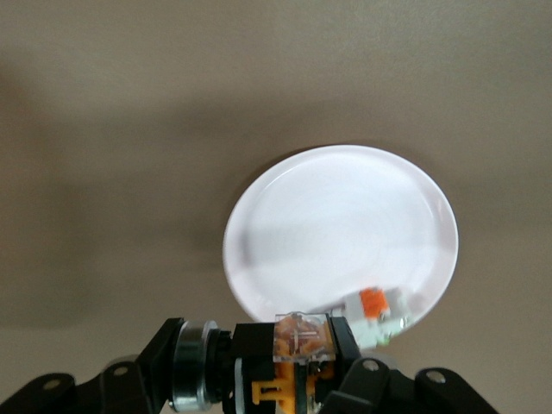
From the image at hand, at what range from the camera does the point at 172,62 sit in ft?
0.78

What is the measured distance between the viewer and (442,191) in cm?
26.2

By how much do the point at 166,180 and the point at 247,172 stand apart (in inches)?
2.71

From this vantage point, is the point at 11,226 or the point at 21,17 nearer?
the point at 21,17

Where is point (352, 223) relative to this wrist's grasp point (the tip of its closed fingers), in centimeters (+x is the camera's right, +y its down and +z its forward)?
(7.2, -4.7, 10.9)

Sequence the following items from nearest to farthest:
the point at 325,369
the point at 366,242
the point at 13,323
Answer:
the point at 325,369 → the point at 366,242 → the point at 13,323

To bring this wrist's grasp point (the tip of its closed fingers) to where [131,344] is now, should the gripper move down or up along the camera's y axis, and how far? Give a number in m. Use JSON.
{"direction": "down", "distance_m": 0.082}

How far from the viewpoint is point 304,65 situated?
23.3 cm

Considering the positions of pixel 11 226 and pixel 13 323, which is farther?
pixel 13 323

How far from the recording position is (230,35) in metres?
0.23

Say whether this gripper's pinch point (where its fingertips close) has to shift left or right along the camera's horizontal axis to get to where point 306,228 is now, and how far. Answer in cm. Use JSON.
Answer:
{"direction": "right", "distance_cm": 3.4}

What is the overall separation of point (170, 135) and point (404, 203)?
0.19 m

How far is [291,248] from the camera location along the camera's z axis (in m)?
0.28

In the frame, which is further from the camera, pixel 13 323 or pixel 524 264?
pixel 13 323

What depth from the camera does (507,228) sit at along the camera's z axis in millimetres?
269

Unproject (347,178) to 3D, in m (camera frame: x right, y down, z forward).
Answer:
(0.053, -0.023, 0.258)

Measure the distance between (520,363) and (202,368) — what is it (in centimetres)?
34.1

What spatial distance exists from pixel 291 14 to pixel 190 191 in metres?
0.15

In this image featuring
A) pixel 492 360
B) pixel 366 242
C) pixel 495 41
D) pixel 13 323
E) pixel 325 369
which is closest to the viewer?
pixel 325 369

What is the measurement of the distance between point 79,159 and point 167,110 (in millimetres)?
88

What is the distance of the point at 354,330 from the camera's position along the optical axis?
27.7 cm

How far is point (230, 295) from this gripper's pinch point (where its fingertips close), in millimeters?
154

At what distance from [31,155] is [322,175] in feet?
0.78

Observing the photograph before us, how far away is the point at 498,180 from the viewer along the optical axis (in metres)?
0.26

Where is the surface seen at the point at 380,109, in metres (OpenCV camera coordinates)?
(0.075, -0.072, 0.241)

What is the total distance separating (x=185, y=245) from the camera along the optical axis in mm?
296

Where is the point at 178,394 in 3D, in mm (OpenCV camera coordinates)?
(-38, 70, 125)
